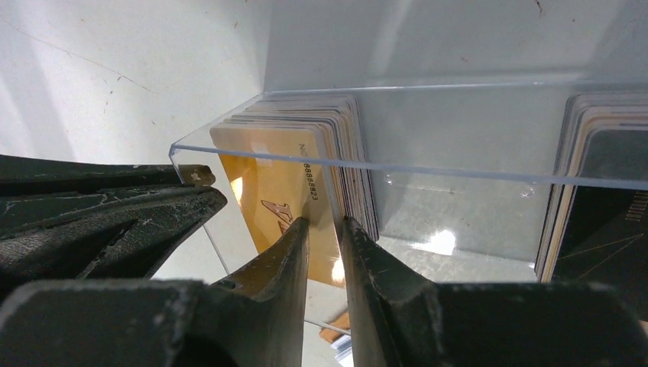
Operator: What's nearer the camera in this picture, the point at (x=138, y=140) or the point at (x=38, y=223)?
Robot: The point at (x=38, y=223).
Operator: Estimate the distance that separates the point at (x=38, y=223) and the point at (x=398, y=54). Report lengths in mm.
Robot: 135 mm.
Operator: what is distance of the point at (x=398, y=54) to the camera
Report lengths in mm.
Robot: 130 mm.
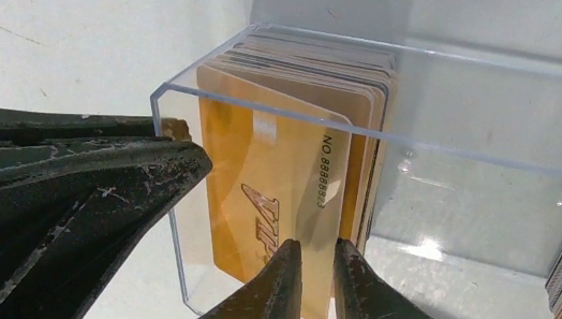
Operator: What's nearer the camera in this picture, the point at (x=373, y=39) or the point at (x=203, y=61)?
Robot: The point at (x=203, y=61).
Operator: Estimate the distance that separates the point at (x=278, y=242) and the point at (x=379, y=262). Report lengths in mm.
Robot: 80 mm.
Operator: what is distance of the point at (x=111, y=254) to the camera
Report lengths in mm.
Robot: 132 mm.
